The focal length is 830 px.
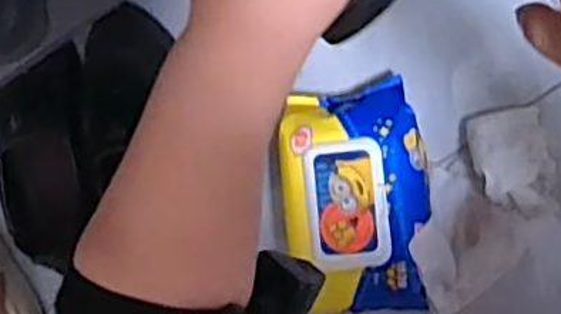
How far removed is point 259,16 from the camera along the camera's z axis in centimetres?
31.5

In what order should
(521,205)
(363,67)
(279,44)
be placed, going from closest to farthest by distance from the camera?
(279,44) → (521,205) → (363,67)

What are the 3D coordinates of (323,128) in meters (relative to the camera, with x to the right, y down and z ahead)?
(0.039, -0.025, 0.742)

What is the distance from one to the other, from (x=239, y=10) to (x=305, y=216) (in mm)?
445

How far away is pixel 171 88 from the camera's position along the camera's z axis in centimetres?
33.3

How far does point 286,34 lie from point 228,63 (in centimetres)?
2.5

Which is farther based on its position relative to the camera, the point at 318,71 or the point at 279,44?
the point at 318,71

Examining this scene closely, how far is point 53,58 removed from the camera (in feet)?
2.629

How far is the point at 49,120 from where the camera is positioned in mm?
814

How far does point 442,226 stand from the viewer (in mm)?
760

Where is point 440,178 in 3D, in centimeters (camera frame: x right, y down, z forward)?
(15.1, 2.0, 77.6)

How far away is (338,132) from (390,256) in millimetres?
119

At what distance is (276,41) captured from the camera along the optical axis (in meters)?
0.321

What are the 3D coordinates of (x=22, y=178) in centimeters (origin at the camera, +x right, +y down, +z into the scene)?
(-24.4, 2.1, 81.9)

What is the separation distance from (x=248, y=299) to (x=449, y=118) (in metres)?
0.469

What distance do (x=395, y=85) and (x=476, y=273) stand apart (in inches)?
7.53

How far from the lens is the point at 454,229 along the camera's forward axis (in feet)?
2.502

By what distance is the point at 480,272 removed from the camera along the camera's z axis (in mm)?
764

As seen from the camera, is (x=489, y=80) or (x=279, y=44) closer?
(x=279, y=44)

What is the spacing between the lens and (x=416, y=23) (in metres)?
0.788

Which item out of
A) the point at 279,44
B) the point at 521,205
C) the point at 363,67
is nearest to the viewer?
the point at 279,44

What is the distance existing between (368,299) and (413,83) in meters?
0.216
